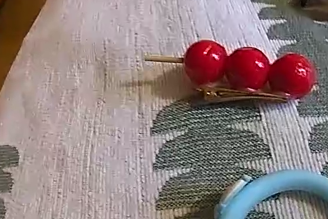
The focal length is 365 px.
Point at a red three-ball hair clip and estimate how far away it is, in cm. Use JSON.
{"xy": [249, 72], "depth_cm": 14.1}
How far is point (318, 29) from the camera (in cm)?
17.8
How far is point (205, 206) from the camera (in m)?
0.131
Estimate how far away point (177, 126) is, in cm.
15.3
